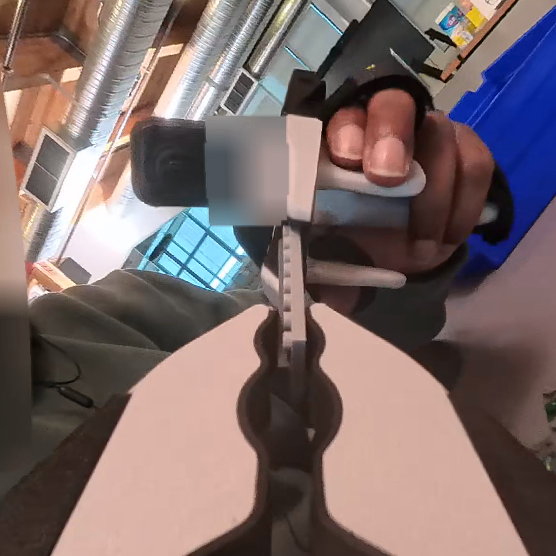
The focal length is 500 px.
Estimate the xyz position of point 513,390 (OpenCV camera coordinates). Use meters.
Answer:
(0.144, 0.072, 0.296)

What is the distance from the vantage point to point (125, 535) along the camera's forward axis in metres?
0.07

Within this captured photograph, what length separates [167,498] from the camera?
0.07 meters

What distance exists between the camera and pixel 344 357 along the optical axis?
104 mm

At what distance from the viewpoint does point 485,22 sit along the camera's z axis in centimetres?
281.3

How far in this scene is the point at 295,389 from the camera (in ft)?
0.42

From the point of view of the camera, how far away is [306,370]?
124 millimetres

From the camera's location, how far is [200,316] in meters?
0.46

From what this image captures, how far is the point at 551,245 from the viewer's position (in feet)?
1.31

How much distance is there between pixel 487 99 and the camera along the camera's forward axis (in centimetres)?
67.6
